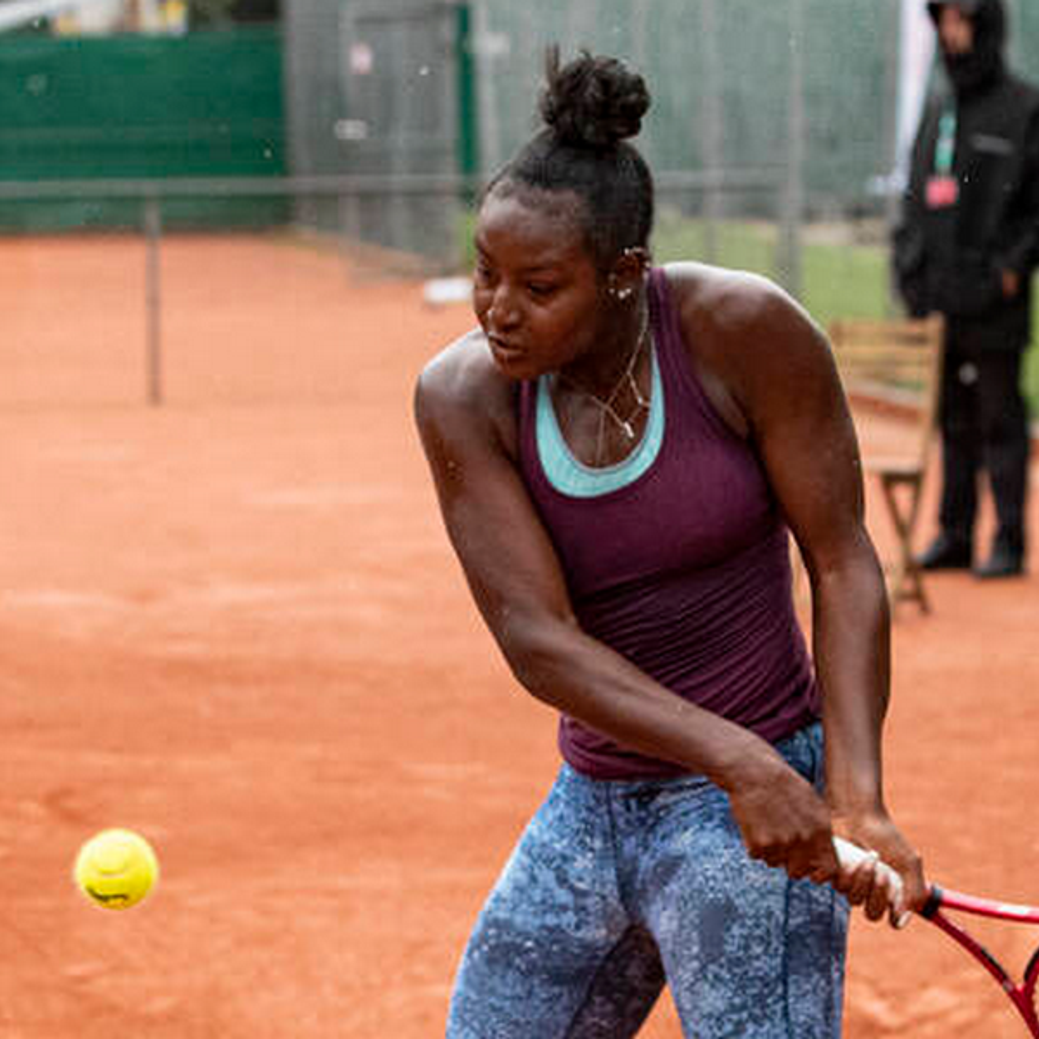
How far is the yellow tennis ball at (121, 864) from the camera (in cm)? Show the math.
Edge pixels: (71, 870), (160, 869)
True size ≈ 17.4 cm
Apparent size = √((160 - 71)² + (870 - 869)²) = 89 px
Focal length ≈ 2380 px
Distance from the camera = focal length × true size / apparent size = 2380 × 17.4 / 89 = 465.3 cm
